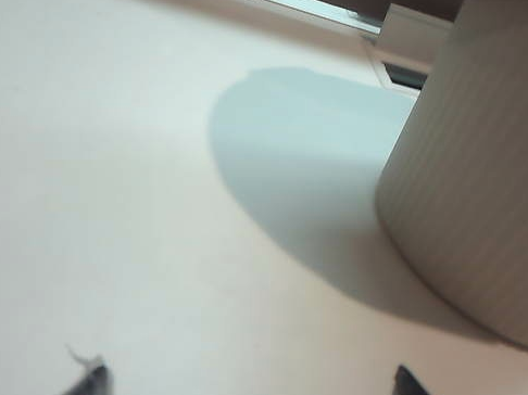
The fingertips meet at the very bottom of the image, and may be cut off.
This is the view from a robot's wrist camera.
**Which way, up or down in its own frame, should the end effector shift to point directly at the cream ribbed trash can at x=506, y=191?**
Down.

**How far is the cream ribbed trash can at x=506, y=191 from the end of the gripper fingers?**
19.1 cm.

